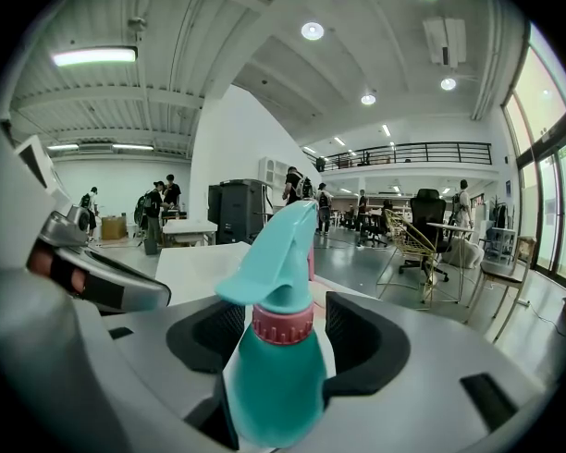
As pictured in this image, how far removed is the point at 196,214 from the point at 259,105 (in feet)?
9.886

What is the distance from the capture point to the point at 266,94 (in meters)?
3.984

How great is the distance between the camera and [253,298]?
0.061m

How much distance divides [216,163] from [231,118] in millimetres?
1045

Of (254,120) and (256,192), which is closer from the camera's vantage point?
(256,192)

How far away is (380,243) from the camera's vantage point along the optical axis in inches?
115.53

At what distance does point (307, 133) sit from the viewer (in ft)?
18.685

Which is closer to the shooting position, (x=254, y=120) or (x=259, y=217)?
(x=259, y=217)

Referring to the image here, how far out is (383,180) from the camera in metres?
4.321

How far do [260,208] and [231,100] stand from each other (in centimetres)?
258.9

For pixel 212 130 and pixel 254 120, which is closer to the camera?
pixel 212 130

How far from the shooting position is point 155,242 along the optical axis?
2289 mm

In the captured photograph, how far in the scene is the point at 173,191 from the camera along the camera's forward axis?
3.193 m

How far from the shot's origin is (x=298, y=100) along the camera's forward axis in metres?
4.229

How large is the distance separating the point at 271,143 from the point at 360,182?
12.008 ft

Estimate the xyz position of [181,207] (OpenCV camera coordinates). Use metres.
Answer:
(-2.152, -0.396, 2.577)

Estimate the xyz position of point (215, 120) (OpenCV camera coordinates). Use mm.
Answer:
(-974, -1523, 1604)

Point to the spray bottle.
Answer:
(273, 365)
